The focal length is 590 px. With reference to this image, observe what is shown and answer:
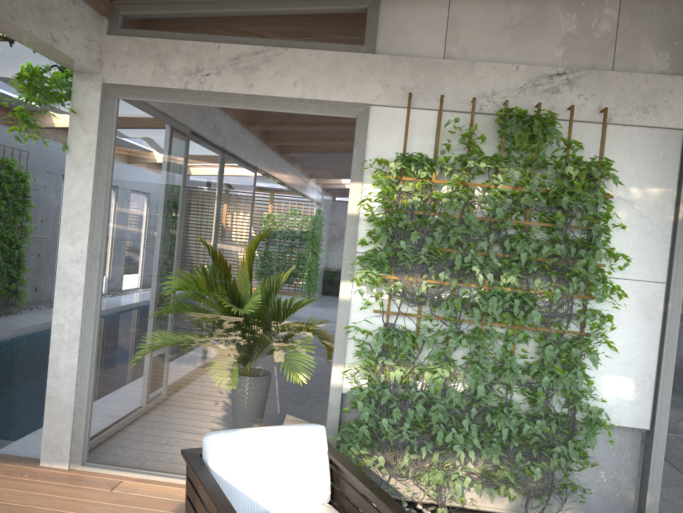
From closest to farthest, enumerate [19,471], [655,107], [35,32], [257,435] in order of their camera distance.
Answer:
[257,435]
[35,32]
[655,107]
[19,471]

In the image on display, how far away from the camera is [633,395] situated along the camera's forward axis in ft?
12.4

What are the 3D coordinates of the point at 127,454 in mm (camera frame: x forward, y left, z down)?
(4090, 1478, 1368)

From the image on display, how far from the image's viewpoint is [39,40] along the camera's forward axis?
3.35 m

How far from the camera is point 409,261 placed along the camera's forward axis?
147 inches

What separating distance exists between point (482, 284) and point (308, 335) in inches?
47.1

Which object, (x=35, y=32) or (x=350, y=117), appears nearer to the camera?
(x=35, y=32)

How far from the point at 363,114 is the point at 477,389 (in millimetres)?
1888

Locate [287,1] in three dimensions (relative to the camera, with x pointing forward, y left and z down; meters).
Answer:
(3.90, 0.36, -1.68)

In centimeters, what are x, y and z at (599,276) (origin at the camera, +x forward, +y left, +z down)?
(366, -160, 12)

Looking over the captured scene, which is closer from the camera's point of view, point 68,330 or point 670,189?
point 670,189

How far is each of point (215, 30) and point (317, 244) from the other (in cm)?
160

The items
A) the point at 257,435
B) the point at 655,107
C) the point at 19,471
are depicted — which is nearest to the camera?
the point at 257,435

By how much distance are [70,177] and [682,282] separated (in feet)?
13.3

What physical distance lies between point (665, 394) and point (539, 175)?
162cm

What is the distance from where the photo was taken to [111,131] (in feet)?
13.2

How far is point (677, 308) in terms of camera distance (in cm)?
372

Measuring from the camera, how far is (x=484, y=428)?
12.2 feet

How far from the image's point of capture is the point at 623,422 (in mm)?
3781

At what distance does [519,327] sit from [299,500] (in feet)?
5.56

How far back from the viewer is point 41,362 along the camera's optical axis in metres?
7.22

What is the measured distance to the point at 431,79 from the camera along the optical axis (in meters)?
3.81
